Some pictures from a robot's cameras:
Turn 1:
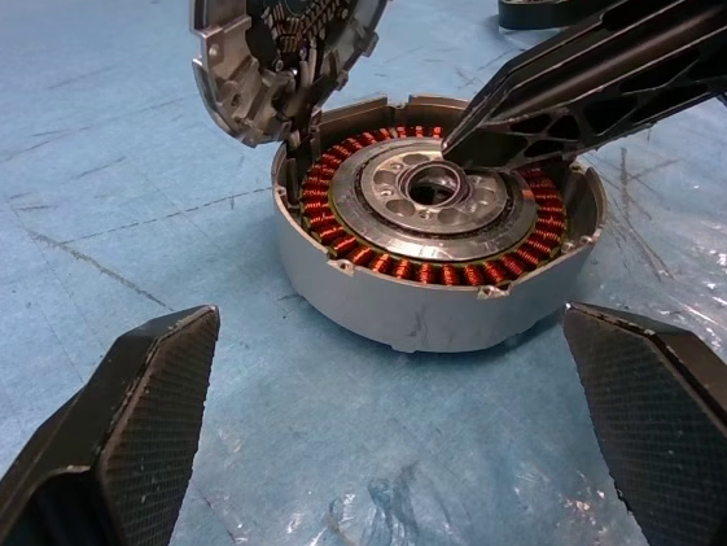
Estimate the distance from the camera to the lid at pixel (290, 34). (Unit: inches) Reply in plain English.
Looks like 5.2 inches.

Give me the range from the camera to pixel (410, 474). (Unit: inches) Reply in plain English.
4.5 inches.

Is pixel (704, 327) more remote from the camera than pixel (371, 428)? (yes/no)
yes

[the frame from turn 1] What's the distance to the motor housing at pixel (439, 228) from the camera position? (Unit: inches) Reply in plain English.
I'd say 5.4 inches.

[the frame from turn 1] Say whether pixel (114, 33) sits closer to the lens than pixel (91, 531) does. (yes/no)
no

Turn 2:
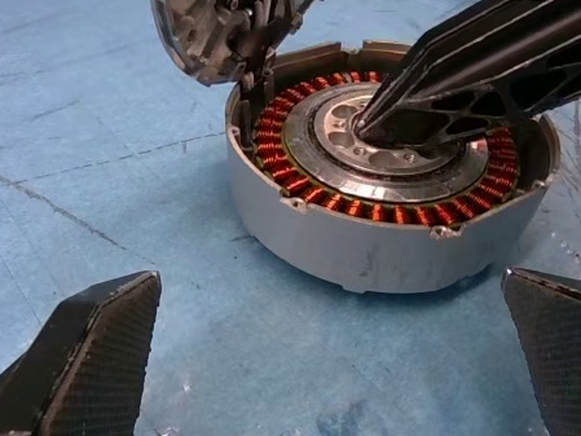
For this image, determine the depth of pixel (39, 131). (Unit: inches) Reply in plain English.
7.5 inches or so.

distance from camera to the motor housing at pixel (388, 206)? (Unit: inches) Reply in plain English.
It's about 4.9 inches away.

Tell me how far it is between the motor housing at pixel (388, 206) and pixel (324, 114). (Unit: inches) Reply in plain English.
1.6 inches or so.

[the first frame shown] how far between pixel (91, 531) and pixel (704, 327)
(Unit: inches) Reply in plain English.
About 6.4 inches, straight-line.

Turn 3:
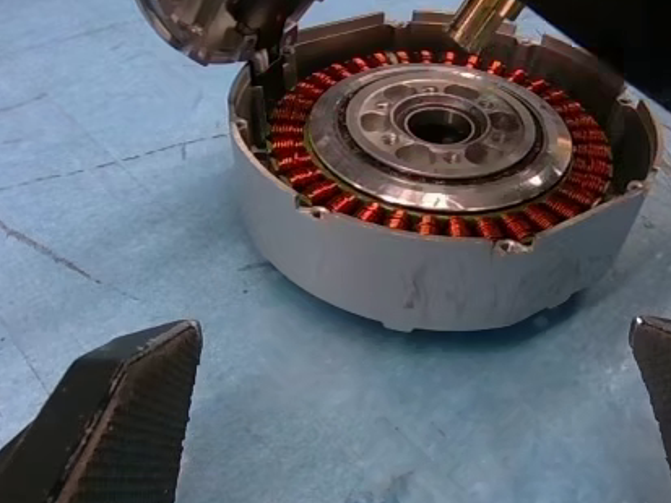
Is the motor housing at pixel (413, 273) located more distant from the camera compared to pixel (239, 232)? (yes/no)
no

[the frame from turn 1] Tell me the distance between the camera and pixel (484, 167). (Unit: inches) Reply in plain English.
Pixel (484, 167) sits about 5.7 inches away.

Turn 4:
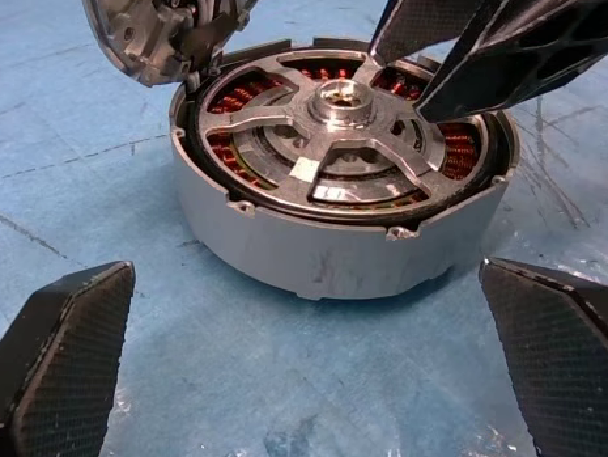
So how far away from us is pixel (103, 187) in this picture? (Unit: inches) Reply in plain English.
6.4 inches or so.

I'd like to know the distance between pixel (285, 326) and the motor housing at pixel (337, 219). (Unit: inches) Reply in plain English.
About 1.3 inches, straight-line.

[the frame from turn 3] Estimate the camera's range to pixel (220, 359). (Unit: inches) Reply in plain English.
It's 5.1 inches away.

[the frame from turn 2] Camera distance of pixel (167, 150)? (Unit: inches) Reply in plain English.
Depth: 7.3 inches.

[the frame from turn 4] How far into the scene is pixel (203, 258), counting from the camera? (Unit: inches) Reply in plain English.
Somewhere near 5.6 inches.

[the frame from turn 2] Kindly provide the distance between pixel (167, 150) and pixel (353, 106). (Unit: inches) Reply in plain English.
roughly 2.8 inches

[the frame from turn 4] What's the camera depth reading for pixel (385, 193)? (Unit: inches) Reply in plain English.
Its depth is about 5.1 inches.

